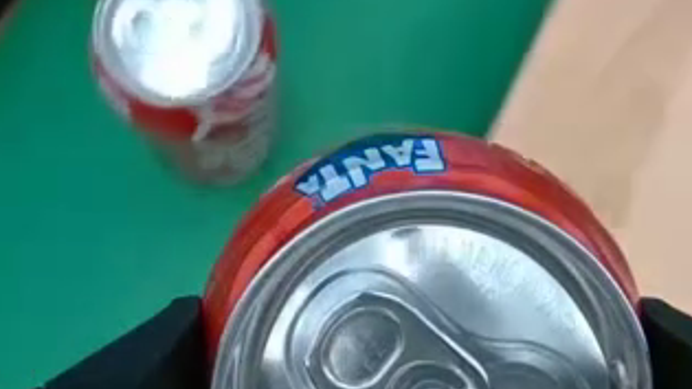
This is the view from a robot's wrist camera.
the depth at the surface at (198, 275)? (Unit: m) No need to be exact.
0.34 meters
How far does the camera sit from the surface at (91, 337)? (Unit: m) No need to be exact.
0.33 meters
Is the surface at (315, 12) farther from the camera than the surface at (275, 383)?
yes
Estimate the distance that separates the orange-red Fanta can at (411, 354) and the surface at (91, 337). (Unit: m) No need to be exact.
0.28 meters
